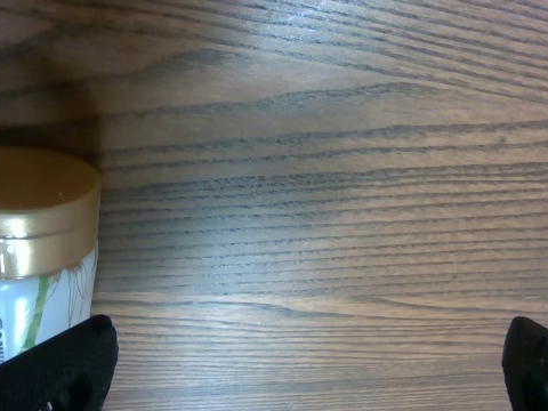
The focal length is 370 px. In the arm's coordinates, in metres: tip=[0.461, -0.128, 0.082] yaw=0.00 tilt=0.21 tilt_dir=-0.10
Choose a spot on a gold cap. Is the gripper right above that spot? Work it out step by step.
Gold cap: at (17, 192)
Where the gripper would land: (263, 193)
Error right in the picture ≈ -0.081 m
Error up in the picture ≈ 0.024 m
Picture right, in the arm's axes = (cos(yaw), sin(yaw)) = (cos(0.00), sin(0.00)) = (1.000, 0.000)
Picture up, in the arm's axes = (-sin(yaw), cos(yaw)) = (0.000, 1.000)
Move = error right × picture right + error up × picture up = -0.081 × (1.000, 0.000) + 0.024 × (0.000, 1.000) = (-0.081, 0.024) m
Target = tip + move = (0.461, -0.128) + (-0.081, 0.024) = (0.380, -0.104) m
Length of the move = √((-0.081)² + 0.024²) = 0.084 m
Lined up (within 0.02 m)? 0.084 ≥ 0.02, so no
